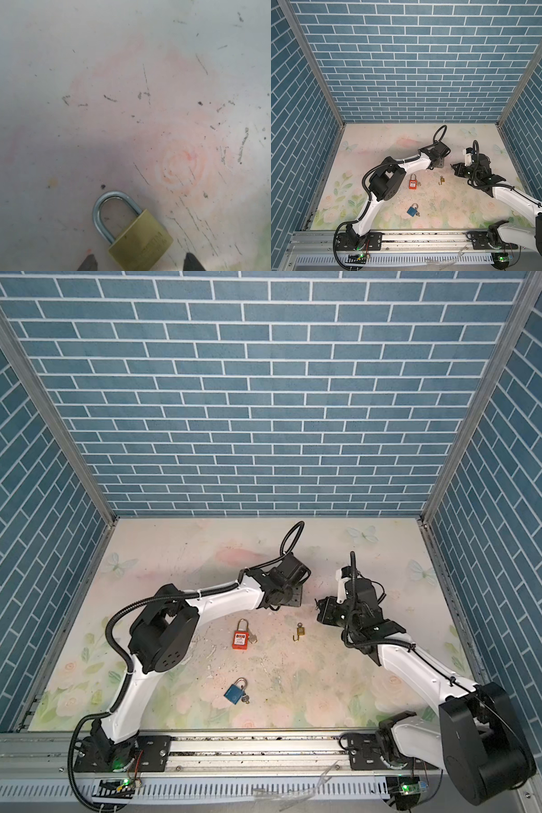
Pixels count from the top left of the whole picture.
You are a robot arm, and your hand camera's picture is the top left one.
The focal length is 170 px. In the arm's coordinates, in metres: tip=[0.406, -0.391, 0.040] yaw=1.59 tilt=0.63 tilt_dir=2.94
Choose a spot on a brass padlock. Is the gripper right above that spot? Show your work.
Brass padlock: at (140, 247)
Going straight down, the gripper lands at: (133, 252)
Offset right in the image ≈ 0.004 m
Offset up in the image ≈ 0.003 m
Image right, in the arm's axes = (cos(yaw), sin(yaw)) = (cos(1.59), sin(1.59)) = (-0.019, 1.000)
Image up, in the arm's axes = (-sin(yaw), cos(yaw)) = (-1.000, -0.019)
Move = offset right × image right + offset up × image up = 0.004 × (-0.019, 1.000) + 0.003 × (-1.000, -0.019) = (-0.003, 0.004) m
Target = tip + move = (0.406, -0.391) + (-0.003, 0.004) = (0.403, -0.387) m
Length of the move = √((-0.003)² + 0.004²) = 0.005 m
Lined up (within 0.02 m)? 0.005 < 0.02, so yes
